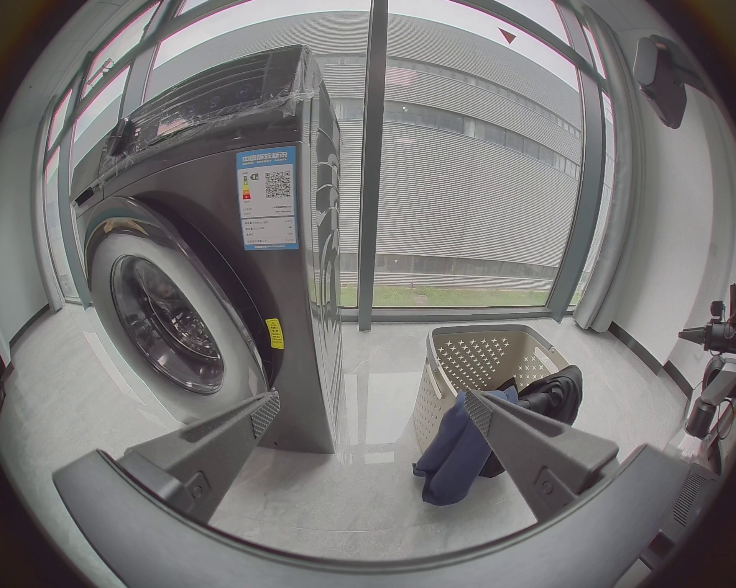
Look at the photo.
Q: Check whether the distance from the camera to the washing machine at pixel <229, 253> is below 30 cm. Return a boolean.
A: true
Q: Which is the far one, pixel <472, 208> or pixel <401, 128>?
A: Of pixel <472, 208> and pixel <401, 128>, the one sitting further away is pixel <472, 208>.
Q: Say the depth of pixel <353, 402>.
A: Looking through the camera, pixel <353, 402> is about 67.3 cm away.
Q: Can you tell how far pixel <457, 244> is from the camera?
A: The range from the camera to pixel <457, 244> is 104.3 cm.
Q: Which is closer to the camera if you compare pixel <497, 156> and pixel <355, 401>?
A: Looking at pixel <497, 156> and pixel <355, 401>, the camera sits closer to pixel <355, 401>.
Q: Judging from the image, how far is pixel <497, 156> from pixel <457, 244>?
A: Straight-line distance, pixel <497, 156> to pixel <457, 244>: 54.4 cm.
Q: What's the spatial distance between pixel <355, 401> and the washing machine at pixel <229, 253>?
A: The distance from pixel <355, 401> to the washing machine at pixel <229, 253> is 65.7 cm.
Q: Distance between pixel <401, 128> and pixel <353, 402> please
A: Taking depth into account, pixel <401, 128> and pixel <353, 402> are 120.0 cm apart.
